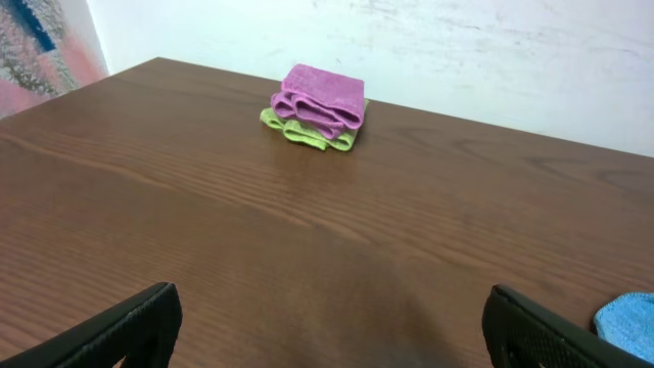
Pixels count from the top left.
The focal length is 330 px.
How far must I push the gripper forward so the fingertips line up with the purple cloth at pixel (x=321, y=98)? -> approx. 36.0 centimetres
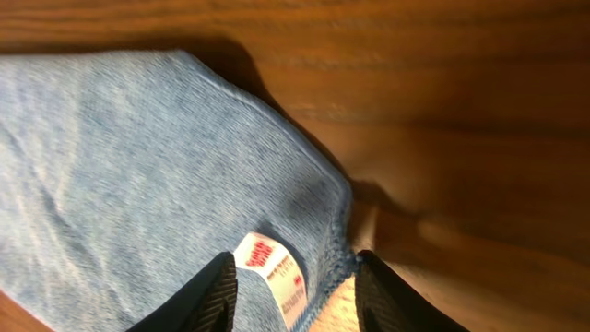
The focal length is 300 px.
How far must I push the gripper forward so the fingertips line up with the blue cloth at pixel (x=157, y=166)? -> approx. 5.4 centimetres
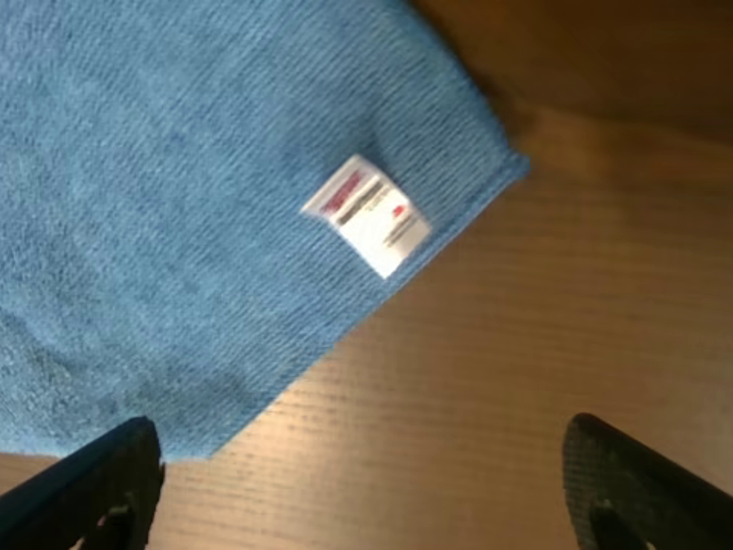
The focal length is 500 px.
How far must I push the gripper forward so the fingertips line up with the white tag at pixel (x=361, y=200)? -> approx. 6.7 centimetres
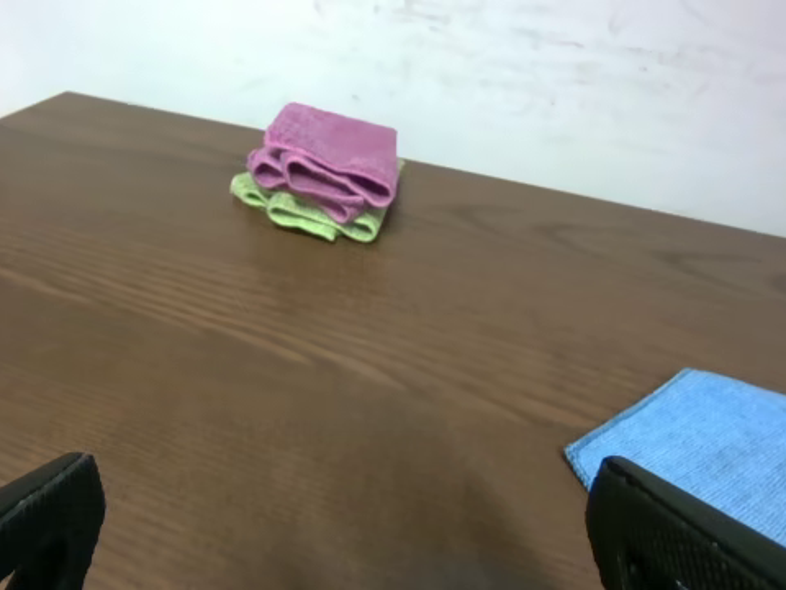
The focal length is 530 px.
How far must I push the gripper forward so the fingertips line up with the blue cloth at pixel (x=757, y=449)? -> approx. 17.0 centimetres
